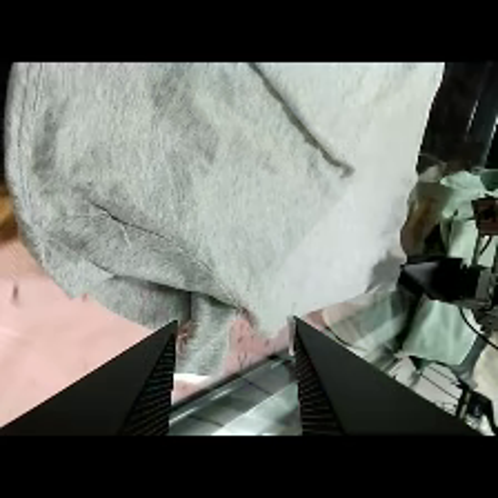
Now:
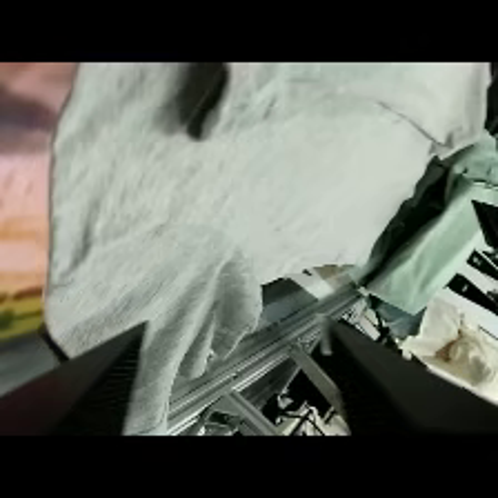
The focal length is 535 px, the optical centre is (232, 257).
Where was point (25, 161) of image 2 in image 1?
out of view
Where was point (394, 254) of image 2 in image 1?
[416, 310]
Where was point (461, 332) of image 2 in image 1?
out of view
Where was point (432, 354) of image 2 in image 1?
out of view
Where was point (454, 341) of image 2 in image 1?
out of view
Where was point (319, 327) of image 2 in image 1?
hidden
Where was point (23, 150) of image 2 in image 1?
out of view
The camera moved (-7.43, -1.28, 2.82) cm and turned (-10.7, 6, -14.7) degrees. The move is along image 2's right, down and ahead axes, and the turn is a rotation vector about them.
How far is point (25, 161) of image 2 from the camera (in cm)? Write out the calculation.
Match in image 1: out of view, so can't triangulate
Estimated depth ≈ 17.8 cm
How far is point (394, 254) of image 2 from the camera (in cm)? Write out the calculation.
Match in image 1: (416, 310)
Lens distortion: small
Corrected for the turn = (416, 310) rotated by (10.7, -6, 14.7) degrees = (348, 247)
Parallax in x = 348 - 394 = -46 px
Pixels from centre = 348 - 232 = 116 px
Depth = (focal length × move right - pixels from centre × move ahead) / parallax = (535 × (-7.43) - 116 × 2.82) / (-46) = (-3975.05 - 327.12) / (-46) = -4302.17 / (-46) = 93.5 cm
